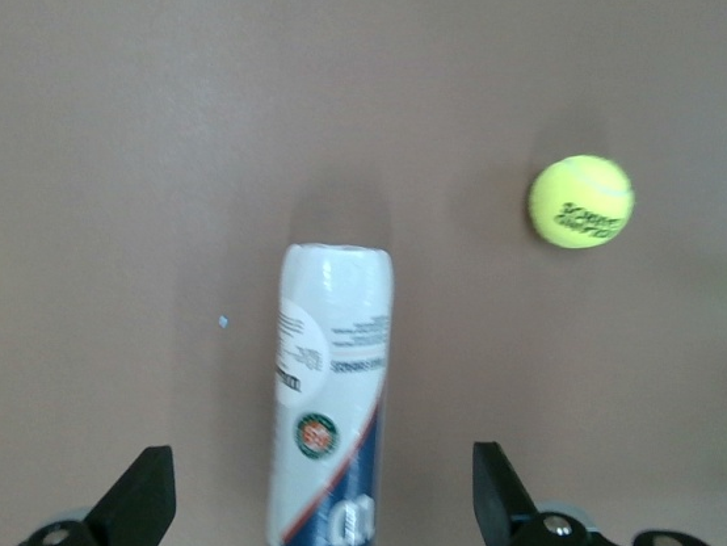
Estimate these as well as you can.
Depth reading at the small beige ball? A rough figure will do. Not visible
What's the distance to the spot at pixel column 725, row 544 from the camera position? A rough figure will do. 48 cm
What's the distance from my viewpoint to the ball? A rough figure will do. 35 cm
Could you estimate how far the spot at pixel column 58, row 146 is from the camera? A rough figure will do. 33 cm
